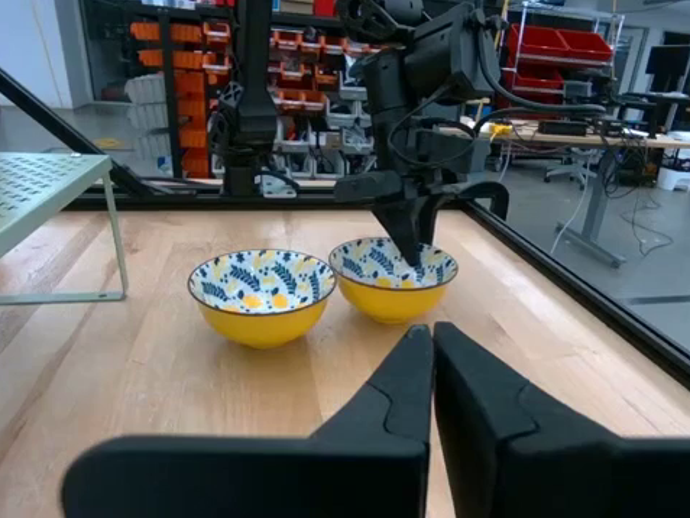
Next, the distance between point (475, 266) and point (180, 398). Use m. 0.38
Depth of point (663, 181) from the viewer in m? 4.32
Of point (32, 473) and point (560, 201), is the latter farther from the camera? Yes or no? Yes.
What depth does the camera see point (475, 266) at in m? 0.58
